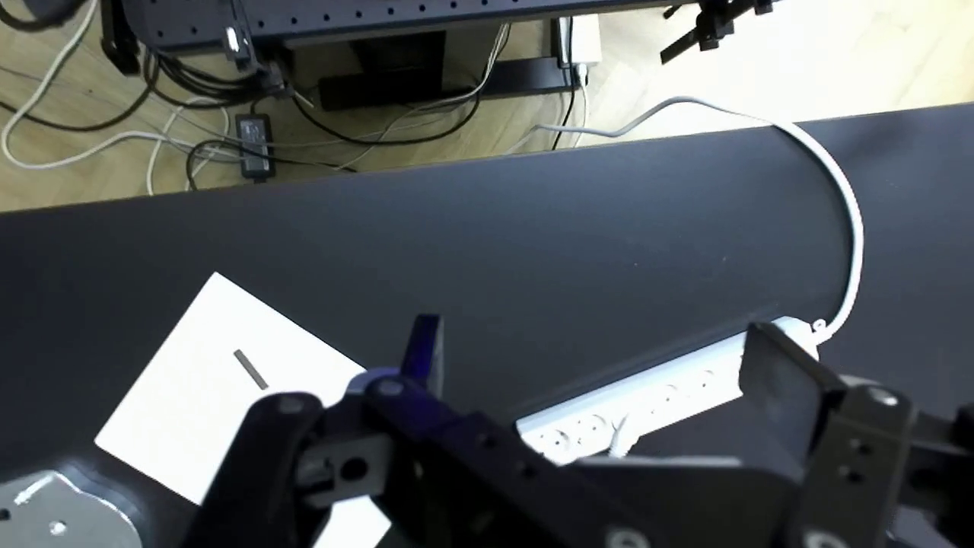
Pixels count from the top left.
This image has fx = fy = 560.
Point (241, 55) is 27 millimetres above the table.
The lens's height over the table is 579 millimetres.
